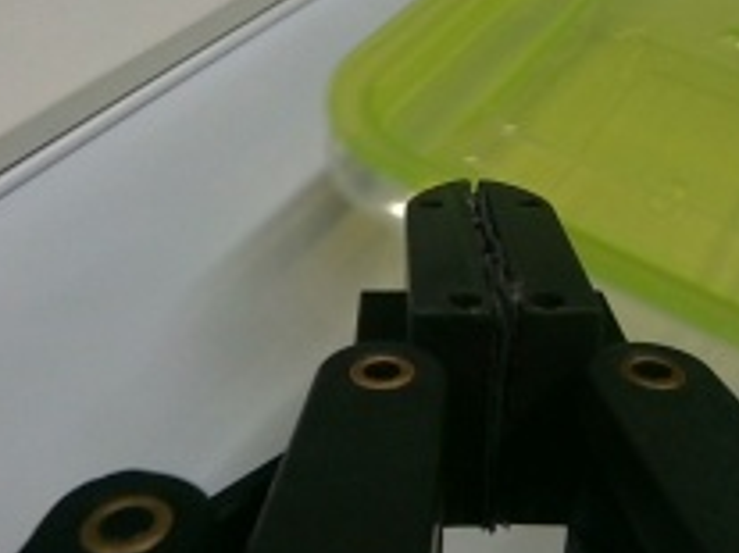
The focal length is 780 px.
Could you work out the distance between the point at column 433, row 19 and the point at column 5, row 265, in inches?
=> 4.5
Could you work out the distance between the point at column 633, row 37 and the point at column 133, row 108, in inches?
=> 5.5
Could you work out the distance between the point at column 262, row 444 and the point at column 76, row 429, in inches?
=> 1.4
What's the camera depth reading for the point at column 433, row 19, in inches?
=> 7.4
